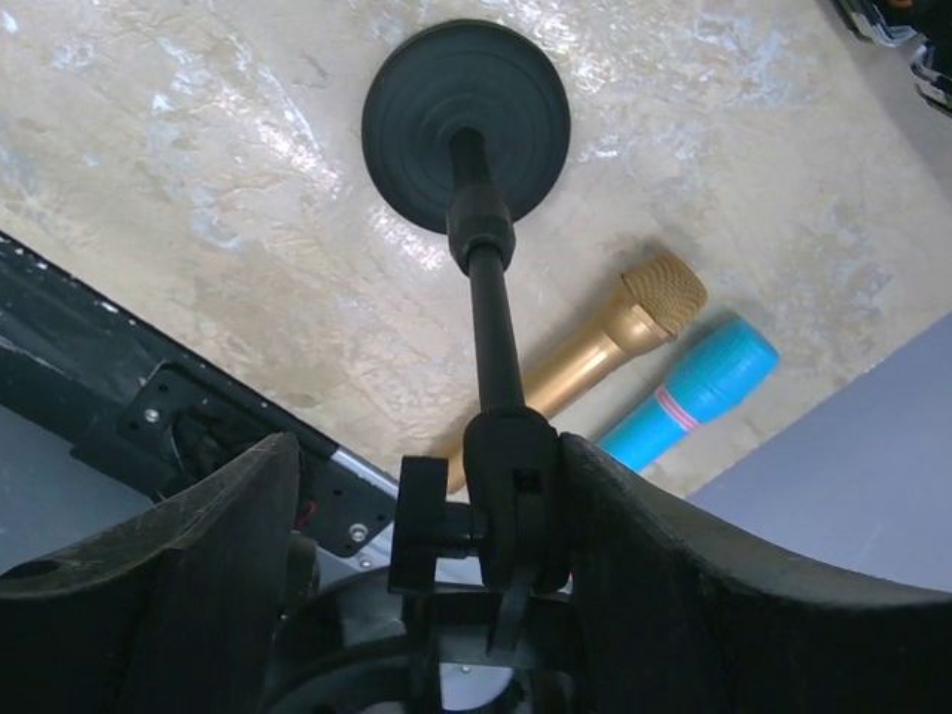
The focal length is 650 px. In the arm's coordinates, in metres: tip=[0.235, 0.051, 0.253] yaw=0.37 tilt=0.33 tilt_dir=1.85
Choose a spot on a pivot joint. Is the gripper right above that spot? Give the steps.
Pivot joint: pixel (518, 476)
Spot straight below the gripper: (423, 480)
Gap right in the picture ≈ 0.021 m
Gap up in the picture ≈ 0.007 m
Picture right, in the arm's axes = (cos(yaw), sin(yaw)) = (cos(0.37), sin(0.37)) = (0.932, 0.362)
Picture up, in the arm's axes = (-sin(yaw), cos(yaw)) = (-0.362, 0.932)
Move = gap right * picture right + gap up * picture up = 0.021 * (0.932, 0.362) + 0.007 * (-0.362, 0.932) = (0.017, 0.014) m
Target = tip + move = (0.235, 0.051) + (0.017, 0.014) = (0.252, 0.065) m
Length of the move = sqrt(0.017^2 + 0.014^2) = 0.022 m
Lined up (within 0.02 m)? 0.022 >= 0.02, so no
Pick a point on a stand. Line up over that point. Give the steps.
Stand: pixel (466, 104)
Spot straight below the gripper: (423, 480)
Gap right in the picture ≈ 0.027 m
Gap up in the picture ≈ 0.057 m
Picture right, in the arm's axes = (cos(yaw), sin(yaw)) = (cos(0.37), sin(0.37)) = (0.932, 0.362)
Picture up, in the arm's axes = (-sin(yaw), cos(yaw)) = (-0.362, 0.932)
Move = gap right * picture right + gap up * picture up = 0.027 * (0.932, 0.362) + 0.057 * (-0.362, 0.932) = (0.005, 0.063) m
Target = tip + move = (0.235, 0.051) + (0.005, 0.063) = (0.240, 0.114) m
Length of the move = sqrt(0.005^2 + 0.063^2) = 0.063 m
Lined up to begin with (within 0.02 m)? 0.063 >= 0.02, so no
